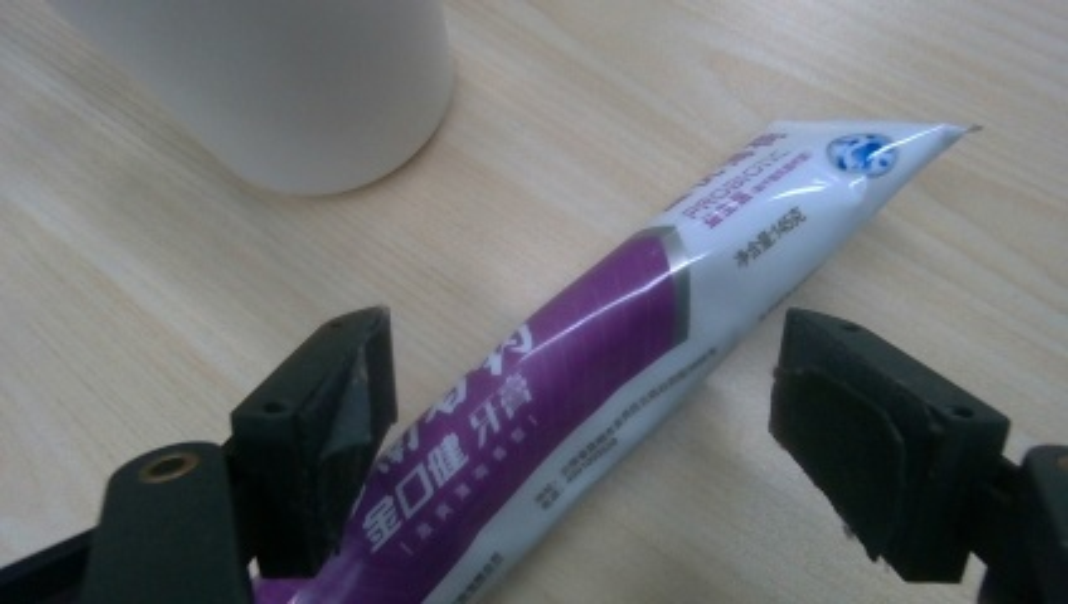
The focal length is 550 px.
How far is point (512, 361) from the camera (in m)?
0.102
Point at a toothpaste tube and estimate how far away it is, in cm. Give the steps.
Position in the image: (588, 376)
Endpoints: (550, 302), (662, 418)
Size in pixels = √((662 − 550)² + (418 − 302)²) = 161 px
Real size ≈ 3.3 cm
Depth = focal length × real size ÷ size in pixels = 550 × 3.3 ÷ 161 = 11.3 cm
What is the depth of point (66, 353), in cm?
13.8
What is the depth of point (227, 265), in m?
0.142
